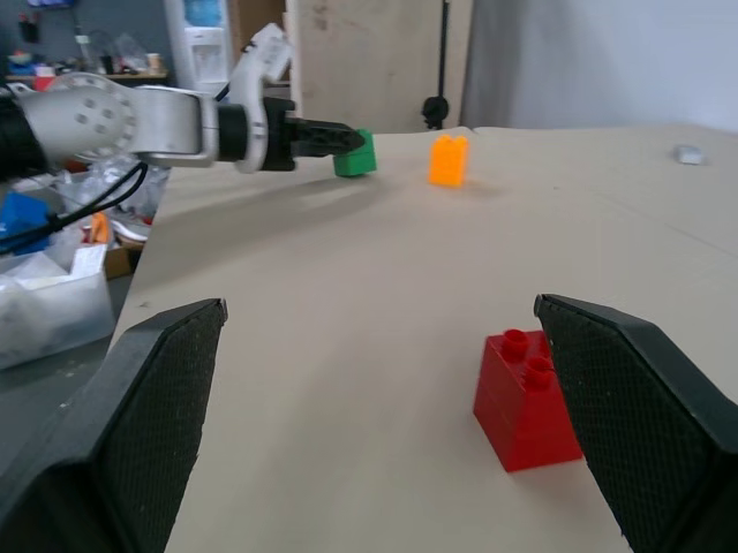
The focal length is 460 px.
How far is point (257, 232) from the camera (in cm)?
34.9
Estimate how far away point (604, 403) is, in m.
0.076
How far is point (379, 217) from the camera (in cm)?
37.6
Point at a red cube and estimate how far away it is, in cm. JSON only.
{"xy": [529, 398], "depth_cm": 14.3}
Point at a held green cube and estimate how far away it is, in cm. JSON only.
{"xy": [355, 157], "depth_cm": 44.2}
